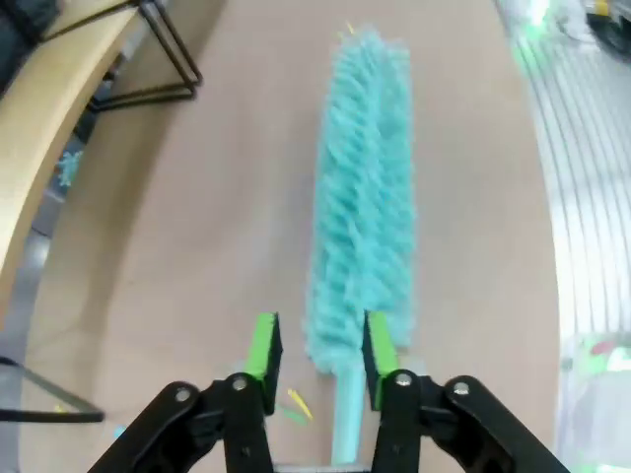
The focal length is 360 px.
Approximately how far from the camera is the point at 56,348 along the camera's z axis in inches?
13.18

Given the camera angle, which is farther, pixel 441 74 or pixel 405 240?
pixel 441 74

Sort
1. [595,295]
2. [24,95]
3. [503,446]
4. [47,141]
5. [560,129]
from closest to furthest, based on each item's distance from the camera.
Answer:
[503,446]
[47,141]
[24,95]
[595,295]
[560,129]

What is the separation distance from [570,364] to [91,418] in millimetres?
581

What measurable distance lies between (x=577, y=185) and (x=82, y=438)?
2.473 feet

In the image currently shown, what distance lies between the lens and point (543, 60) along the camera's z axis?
1.817 feet

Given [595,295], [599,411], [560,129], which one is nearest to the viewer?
[599,411]

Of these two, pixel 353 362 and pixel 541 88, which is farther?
pixel 541 88

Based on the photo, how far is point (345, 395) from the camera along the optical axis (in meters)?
0.279

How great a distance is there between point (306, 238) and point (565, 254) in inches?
14.72

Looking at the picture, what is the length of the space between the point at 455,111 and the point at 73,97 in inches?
15.38

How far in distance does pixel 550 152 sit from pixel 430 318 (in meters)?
0.400

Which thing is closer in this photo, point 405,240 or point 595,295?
point 405,240

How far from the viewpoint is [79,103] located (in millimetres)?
244

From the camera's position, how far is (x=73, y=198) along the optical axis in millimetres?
410

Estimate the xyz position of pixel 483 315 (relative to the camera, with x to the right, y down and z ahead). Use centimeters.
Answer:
(15.0, 6.6, 29.0)

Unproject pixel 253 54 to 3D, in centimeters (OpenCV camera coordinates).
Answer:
(-8.6, -26.0, 44.6)

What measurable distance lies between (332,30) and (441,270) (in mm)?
362

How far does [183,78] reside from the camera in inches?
16.24

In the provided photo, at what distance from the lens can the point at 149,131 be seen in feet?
1.398

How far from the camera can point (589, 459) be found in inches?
11.78

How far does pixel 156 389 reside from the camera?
1.000 ft

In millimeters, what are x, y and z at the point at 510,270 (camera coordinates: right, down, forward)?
(182, 27, 300)
